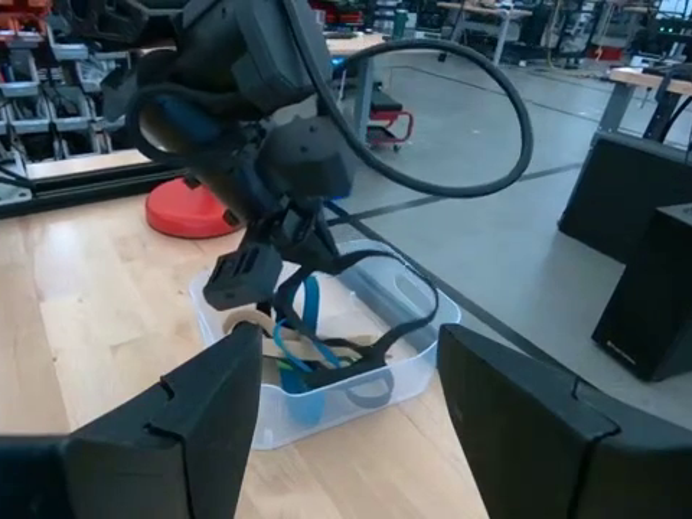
(1) How far from the camera would you say the spot at pixel [583, 237] is? (in m)
Solution: 2.49 m.
(2) Please compare the spot at pixel [394, 212] and the bin near [410, 366] and say which is nearer to the camera.
Solution: The bin near [410, 366].
(3) Using depth, how far is the spot at pixel [198, 98] from the bin near [410, 366]? (in m)
Solution: 0.25 m.
(4) Give the depth of the spot at pixel [198, 98] relative to the camera. (in m)
Solution: 0.27 m.
(5) Using depth, how far is the spot at pixel [633, 189] from the spot at pixel [153, 195]? (in m)
Solution: 2.27 m.
(6) Please identify which of the spot at pixel [153, 195] and the spot at pixel [371, 459] is nearest the camera.
Solution: The spot at pixel [371, 459].
